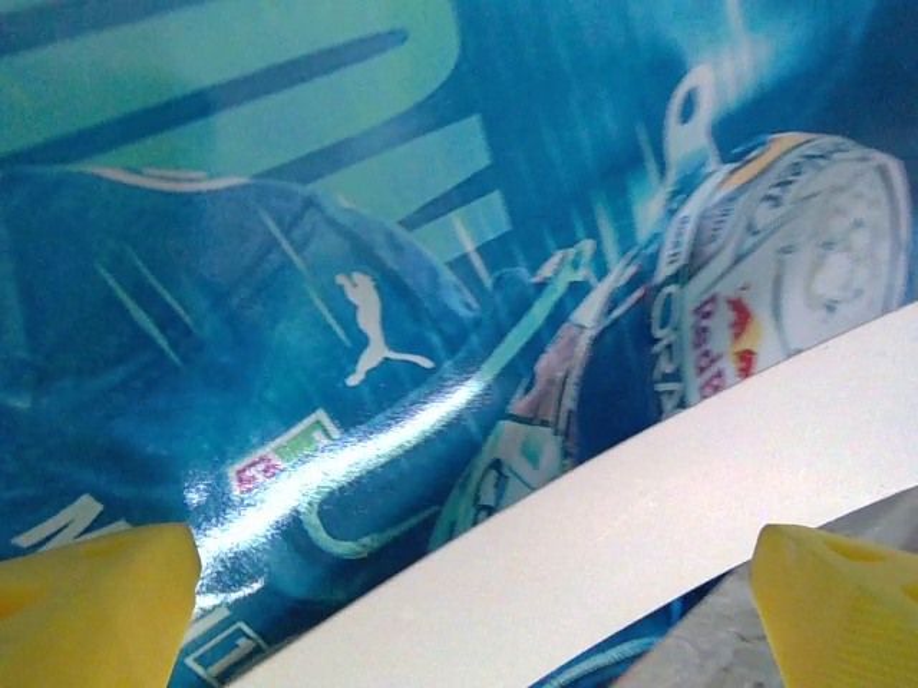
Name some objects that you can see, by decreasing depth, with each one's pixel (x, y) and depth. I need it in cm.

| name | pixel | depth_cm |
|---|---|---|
| white strip | [829, 432] | 15.7 |
| white strip | [745, 43] | 13.7 |
| white strip | [654, 175] | 13.3 |
| white strip | [607, 228] | 13.0 |
| white strip | [459, 227] | 11.0 |
| glossy blue poster | [323, 290] | 9.8 |
| white strip | [141, 318] | 8.5 |
| white strip | [112, 174] | 7.8 |

